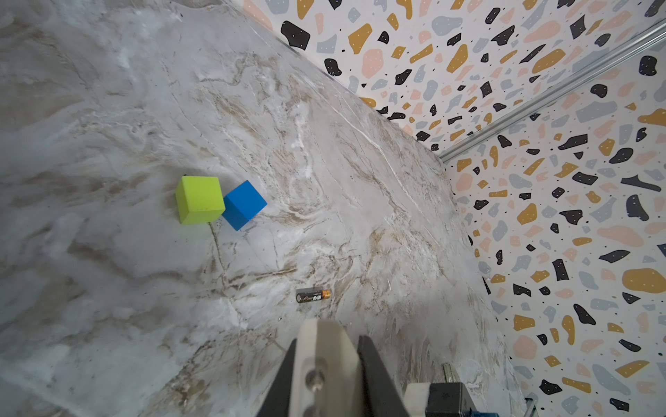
Which would survive longer if the image were gradually cropped from the left: the green cube at (199, 200) or the battery at (306, 296)?
Answer:
The battery.
If the green cube at (199, 200) and the battery at (306, 296) exchange spots in this image, where does the battery at (306, 296) sit relative to the green cube at (199, 200), left or right?
Answer:
Left.
In pixel coordinates with the origin at the top-left and y increasing downward, which has the smaller y value: the green cube at (199, 200) or the battery at (306, 296)?
Answer:
The green cube.
